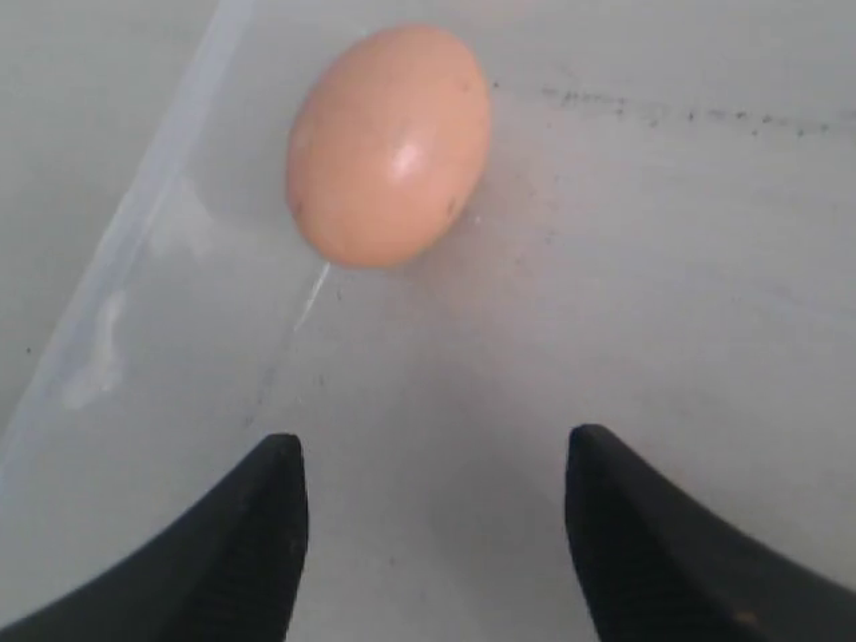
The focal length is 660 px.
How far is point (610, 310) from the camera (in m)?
0.146
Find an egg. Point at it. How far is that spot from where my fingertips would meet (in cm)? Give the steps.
Where the fingertips would meet: pixel (434, 482), depth ≈ 12.0 cm
Egg: pixel (391, 133), depth ≈ 12.8 cm
Forward = object depth - fingertip depth = 12.8 - 12.0 = 0.8 cm
Right of the fingertips ≈ -0.8 cm
Down from the fingertips ≈ -6.6 cm
Straight-line distance = √(forward² + right² + down²) = √(0.8² + (-0.8)² + (-6.6)²) = 6.7 cm
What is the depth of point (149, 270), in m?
0.220
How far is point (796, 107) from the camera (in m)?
0.140
